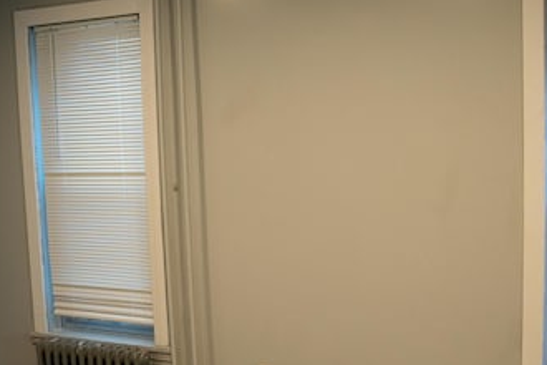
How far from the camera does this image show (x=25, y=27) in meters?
4.14

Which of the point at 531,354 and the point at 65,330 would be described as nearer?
the point at 531,354

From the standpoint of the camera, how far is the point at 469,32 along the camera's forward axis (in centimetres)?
300

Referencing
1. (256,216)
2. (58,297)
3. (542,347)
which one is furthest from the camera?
(58,297)

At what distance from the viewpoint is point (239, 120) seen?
353 cm

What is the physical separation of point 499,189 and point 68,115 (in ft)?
7.64

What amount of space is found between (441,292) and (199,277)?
1.23m

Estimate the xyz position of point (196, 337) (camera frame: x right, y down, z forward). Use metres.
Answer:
(-0.38, 0.78, 3.71)

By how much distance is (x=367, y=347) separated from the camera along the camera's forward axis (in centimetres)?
328

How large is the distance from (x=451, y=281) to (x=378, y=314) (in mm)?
375

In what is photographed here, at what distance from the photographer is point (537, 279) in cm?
291

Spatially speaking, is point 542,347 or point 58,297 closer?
point 542,347

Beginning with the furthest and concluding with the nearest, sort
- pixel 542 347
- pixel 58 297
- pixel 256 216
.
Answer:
pixel 58 297 > pixel 256 216 > pixel 542 347

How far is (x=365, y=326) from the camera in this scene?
328cm

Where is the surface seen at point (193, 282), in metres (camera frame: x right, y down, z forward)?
(-0.40, 0.50, 3.71)

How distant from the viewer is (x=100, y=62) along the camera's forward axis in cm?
396

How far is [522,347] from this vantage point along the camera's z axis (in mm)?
2950

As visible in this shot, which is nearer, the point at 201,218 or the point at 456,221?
the point at 456,221

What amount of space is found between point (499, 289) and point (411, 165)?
25.4 inches

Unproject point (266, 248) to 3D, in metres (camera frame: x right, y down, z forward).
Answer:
(-0.03, 0.31, 3.50)

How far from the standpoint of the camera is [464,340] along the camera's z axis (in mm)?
3061

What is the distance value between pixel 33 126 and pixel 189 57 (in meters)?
1.08

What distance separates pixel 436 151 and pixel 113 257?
6.12 ft
